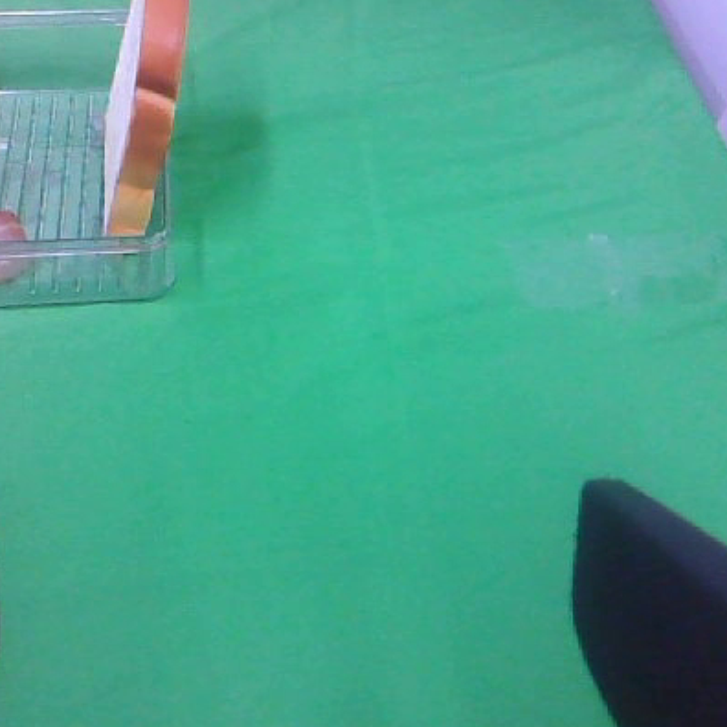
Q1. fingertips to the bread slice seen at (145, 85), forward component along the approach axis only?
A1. approx. 311mm

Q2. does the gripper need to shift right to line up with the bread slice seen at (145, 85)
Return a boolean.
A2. false

